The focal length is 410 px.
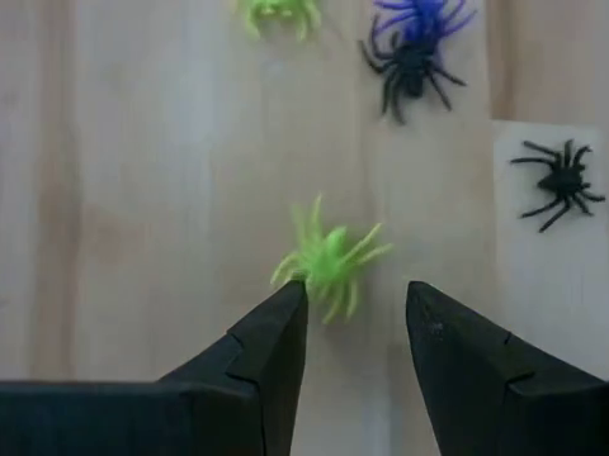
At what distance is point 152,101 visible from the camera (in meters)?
0.114

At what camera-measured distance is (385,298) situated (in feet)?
0.397

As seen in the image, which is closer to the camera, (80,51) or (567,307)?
(80,51)

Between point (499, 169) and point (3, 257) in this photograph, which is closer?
point (3, 257)

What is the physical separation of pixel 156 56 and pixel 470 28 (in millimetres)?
99

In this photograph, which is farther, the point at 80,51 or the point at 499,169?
the point at 499,169

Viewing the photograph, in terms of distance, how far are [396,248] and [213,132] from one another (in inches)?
2.47

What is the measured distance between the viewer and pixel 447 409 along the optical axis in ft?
0.256

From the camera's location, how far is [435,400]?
0.084 m

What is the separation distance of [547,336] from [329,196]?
8.5 centimetres

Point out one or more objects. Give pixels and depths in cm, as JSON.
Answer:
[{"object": "lone black spider", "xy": [562, 184], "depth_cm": 13.4}, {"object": "yellow-green spider", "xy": [327, 259], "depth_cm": 11.8}]

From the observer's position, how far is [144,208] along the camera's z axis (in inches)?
4.37

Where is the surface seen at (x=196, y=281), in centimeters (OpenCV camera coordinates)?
(-2.9, 1.4, 11.2)

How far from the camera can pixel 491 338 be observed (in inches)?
2.78

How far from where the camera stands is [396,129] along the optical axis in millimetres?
126

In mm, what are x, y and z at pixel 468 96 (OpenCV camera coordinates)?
(54, -43, 131)

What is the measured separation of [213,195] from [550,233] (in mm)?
109

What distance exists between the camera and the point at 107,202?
4.31 inches
